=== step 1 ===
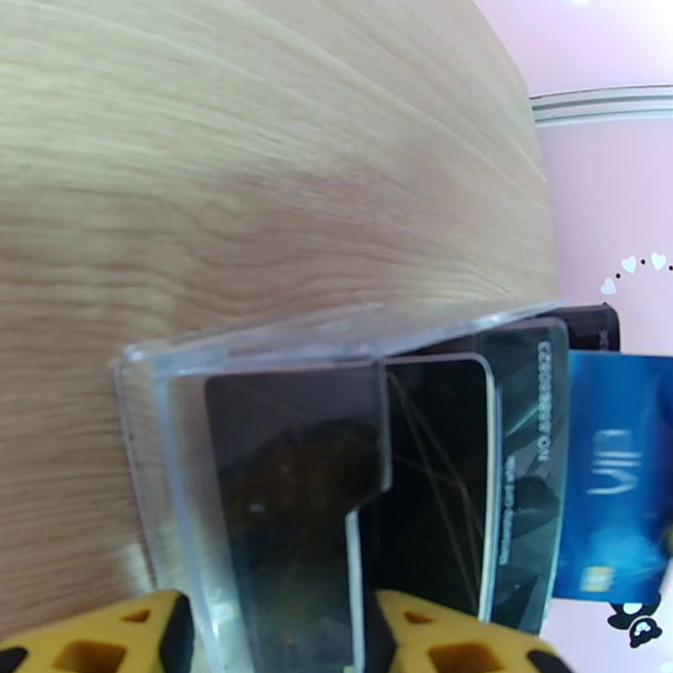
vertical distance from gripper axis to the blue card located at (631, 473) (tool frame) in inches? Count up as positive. 0.5
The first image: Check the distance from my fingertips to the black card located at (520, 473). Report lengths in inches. 2.4
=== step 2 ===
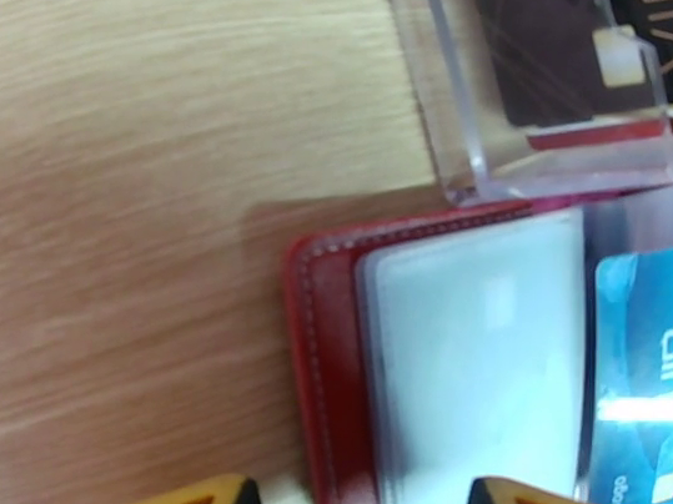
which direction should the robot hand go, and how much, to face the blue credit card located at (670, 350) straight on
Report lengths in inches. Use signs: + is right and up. (3.1, 0.2)
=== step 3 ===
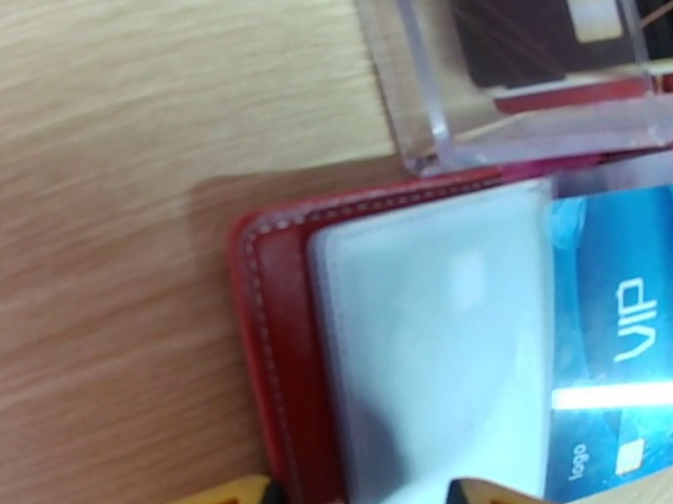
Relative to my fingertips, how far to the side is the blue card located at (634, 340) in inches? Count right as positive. 2.6
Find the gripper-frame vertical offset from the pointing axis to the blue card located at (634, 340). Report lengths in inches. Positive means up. 0.4
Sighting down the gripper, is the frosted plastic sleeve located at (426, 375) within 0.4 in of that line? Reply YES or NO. NO
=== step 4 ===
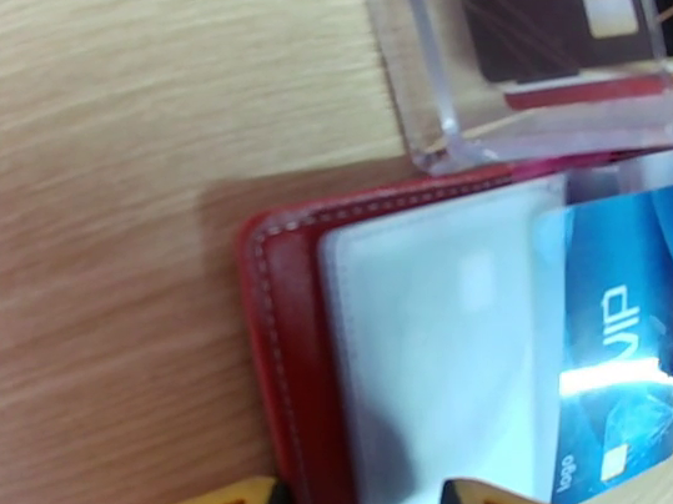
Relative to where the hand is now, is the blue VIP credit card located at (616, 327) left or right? right
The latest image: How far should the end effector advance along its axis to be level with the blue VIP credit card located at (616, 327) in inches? 1.2
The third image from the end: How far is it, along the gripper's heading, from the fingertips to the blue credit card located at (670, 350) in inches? 1.2
